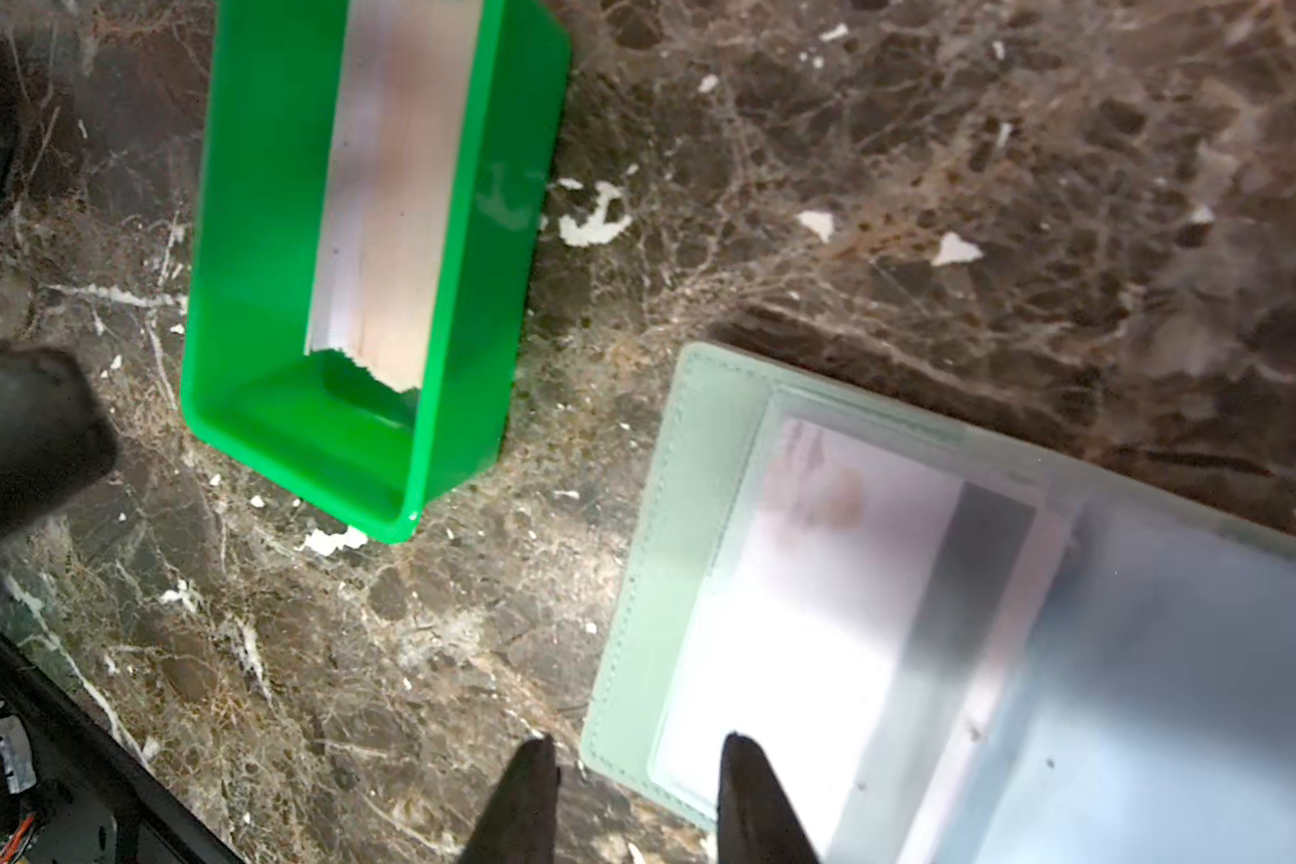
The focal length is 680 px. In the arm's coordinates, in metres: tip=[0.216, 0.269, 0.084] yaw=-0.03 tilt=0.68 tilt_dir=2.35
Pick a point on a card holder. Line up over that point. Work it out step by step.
Card holder: pixel (676, 557)
Where the gripper would land: (768, 627)
Offset right in the picture ≈ -0.021 m
Offset up in the picture ≈ 0.011 m
Picture right, in the arm's axes = (cos(yaw), sin(yaw)) = (cos(-0.03), sin(-0.03)) = (1.000, -0.030)
Picture up, in the arm's axes = (-sin(yaw), cos(yaw)) = (0.030, 1.000)
Move = offset right × picture right + offset up × picture up = -0.021 × (1.000, -0.030) + 0.011 × (0.030, 1.000) = (-0.021, 0.012) m
New position = tip + move = (0.216, 0.269) + (-0.021, 0.012) = (0.195, 0.281) m
Length of the move = √((-0.021)² + 0.012²) = 0.024 m
Lined up before the move (within 0.02 m)? 0.024 ≥ 0.02, so no
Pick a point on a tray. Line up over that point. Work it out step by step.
Tray: pixel (216, 200)
Where the gripper would land: (768, 627)
Offset right in the picture ≈ -0.144 m
Offset up in the picture ≈ 0.097 m
Picture right, in the arm's axes = (cos(yaw), sin(yaw)) = (cos(-0.03), sin(-0.03)) = (1.000, -0.030)
Picture up, in the arm's axes = (-sin(yaw), cos(yaw)) = (0.030, 1.000)
Move = offset right × picture right + offset up × picture up = -0.144 × (1.000, -0.030) + 0.097 × (0.030, 1.000) = (-0.141, 0.101) m
New position = tip + move = (0.216, 0.269) + (-0.141, 0.101) = (0.075, 0.370) m
Length of the move = √((-0.141)² + 0.101²) = 0.173 m
Lined up before the move (within 0.02 m)? 0.173 ≥ 0.02, so no
